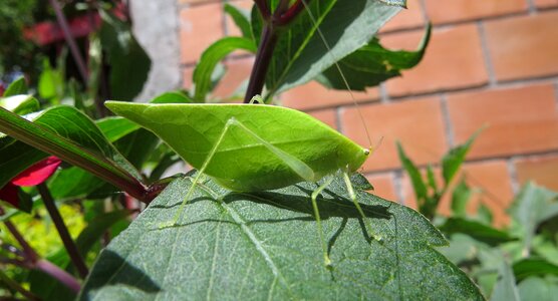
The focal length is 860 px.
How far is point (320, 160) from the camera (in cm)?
17.8
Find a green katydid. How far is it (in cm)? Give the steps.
Position in the image: (250, 145)
Edges: (105, 103), (358, 168)
Apparent size = sqrt((358 - 105)^2 + (168 - 103)^2) = 261 px
Actual size: about 5.0 cm
Distance from the camera = focal length * actual size / apparent size = 860 * 5.0 / 261 = 16.5 cm
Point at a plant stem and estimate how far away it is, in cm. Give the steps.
Position in the image: (62, 231)
Edges: (39, 184), (84, 278)
Apparent size = sqrt((84 - 39)^2 + (278 - 184)^2) = 104 px
Actual size: about 2.1 cm
Distance from the camera = focal length * actual size / apparent size = 860 * 2.1 / 104 = 17.4 cm
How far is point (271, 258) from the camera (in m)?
0.13
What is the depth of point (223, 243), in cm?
13.0
